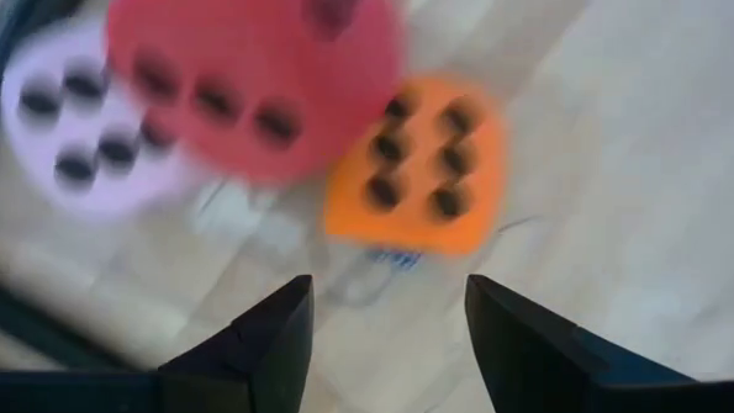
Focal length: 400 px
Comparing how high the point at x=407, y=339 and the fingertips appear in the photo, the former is lower.
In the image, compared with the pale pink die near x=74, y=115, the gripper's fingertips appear lower.
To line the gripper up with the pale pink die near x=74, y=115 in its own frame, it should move 134 mm to the left and 41 mm up.
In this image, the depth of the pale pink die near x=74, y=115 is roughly 179 mm.
